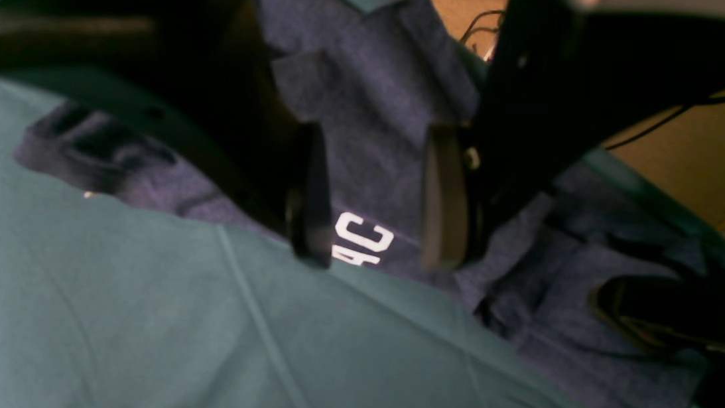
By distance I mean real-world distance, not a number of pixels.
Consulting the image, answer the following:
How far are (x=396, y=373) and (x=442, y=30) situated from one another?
247 mm

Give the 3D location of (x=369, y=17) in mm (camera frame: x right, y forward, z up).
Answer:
(4, 202, 103)

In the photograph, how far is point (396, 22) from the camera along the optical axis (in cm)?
20.6

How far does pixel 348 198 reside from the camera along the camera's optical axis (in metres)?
0.211

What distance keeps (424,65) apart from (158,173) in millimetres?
172

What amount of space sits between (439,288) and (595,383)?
0.124 meters

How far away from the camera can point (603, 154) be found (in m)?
0.239

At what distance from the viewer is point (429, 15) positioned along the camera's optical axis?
210mm

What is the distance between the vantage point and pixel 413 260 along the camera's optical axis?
0.236 meters

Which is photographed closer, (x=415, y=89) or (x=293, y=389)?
(x=415, y=89)

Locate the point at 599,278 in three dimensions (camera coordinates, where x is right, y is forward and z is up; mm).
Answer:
(155, 228, -49)

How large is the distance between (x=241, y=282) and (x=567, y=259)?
0.749 ft

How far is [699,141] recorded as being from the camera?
0.995 m

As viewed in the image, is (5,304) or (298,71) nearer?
(298,71)

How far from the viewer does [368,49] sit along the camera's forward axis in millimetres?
206

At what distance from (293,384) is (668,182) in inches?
48.50

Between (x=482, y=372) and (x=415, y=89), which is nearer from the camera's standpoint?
(x=415, y=89)

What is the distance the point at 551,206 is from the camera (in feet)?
0.764

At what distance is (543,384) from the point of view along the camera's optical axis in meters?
0.279

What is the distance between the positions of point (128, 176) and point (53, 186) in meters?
0.070

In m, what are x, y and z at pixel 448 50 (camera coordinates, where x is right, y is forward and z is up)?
(0.052, 0.217, 0.093)
